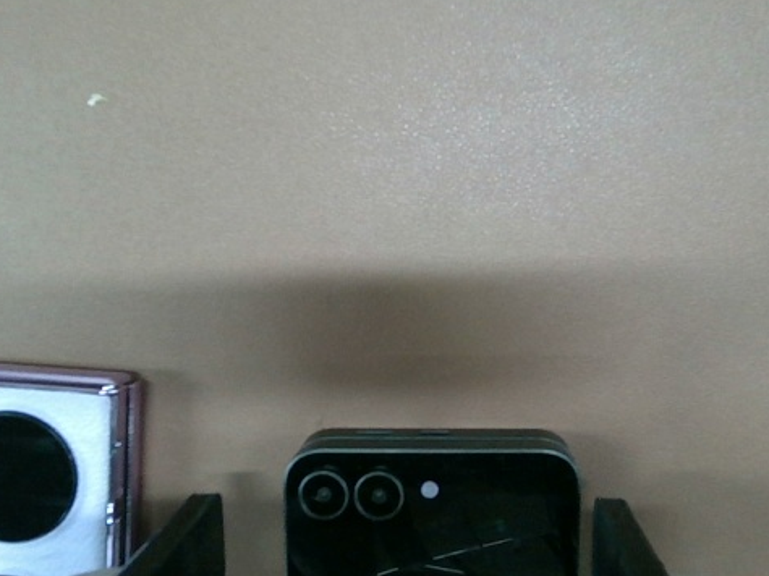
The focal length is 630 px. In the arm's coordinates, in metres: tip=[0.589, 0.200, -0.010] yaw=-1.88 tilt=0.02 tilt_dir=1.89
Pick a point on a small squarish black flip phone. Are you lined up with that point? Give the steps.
Small squarish black flip phone: pixel (433, 526)
Spot straight below the gripper: (409, 511)
Offset right in the picture ≈ 0.006 m
Offset up in the picture ≈ 0.003 m
Picture right, in the arm's axes = (cos(yaw), sin(yaw)) = (cos(-1.88), sin(-1.88)) = (-0.304, -0.953)
Picture up, in the arm's axes = (-sin(yaw), cos(yaw)) = (0.953, -0.304)
Move = offset right · picture right + offset up · picture up = 0.006 · (-0.304, -0.953) + 0.003 · (0.953, -0.304) = (0.001, -0.007) m
Goal = tip + move = (0.589, 0.200) + (0.001, -0.007) = (0.590, 0.193) m
Distance to move = √(0.001² + (-0.007)²) = 0.007 m
Lined up (within 0.02 m)? 0.007 < 0.02, so yes
